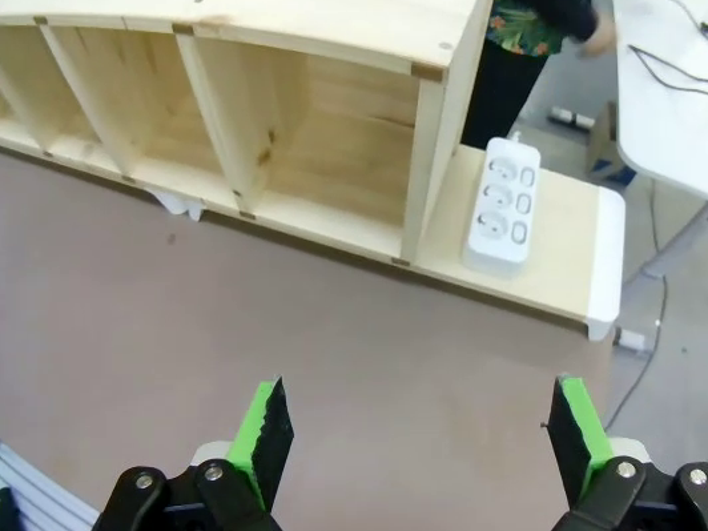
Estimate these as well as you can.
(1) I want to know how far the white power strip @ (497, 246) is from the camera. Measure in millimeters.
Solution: That's 519 millimeters.
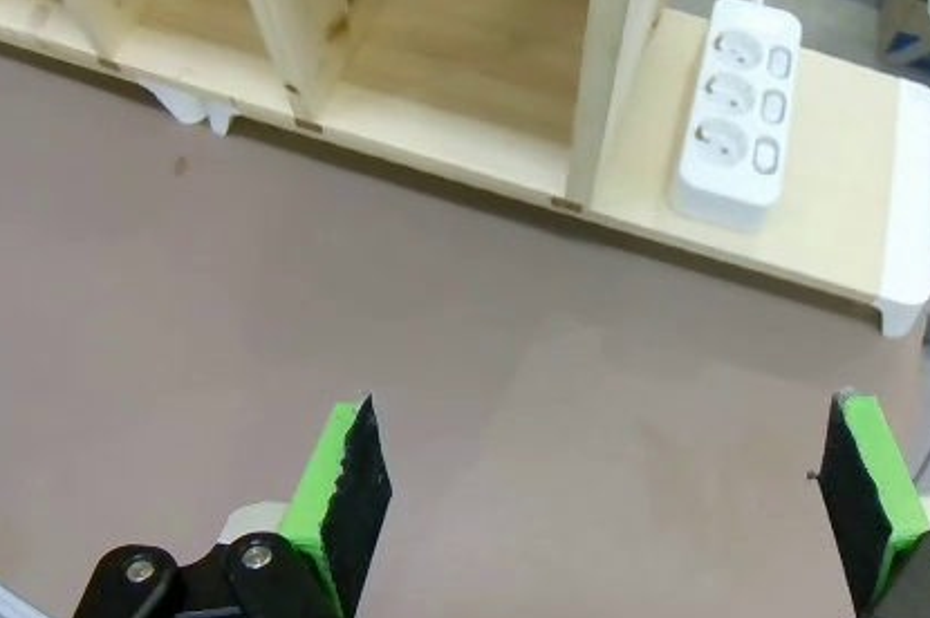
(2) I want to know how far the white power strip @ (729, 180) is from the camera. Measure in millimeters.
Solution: That's 519 millimeters.
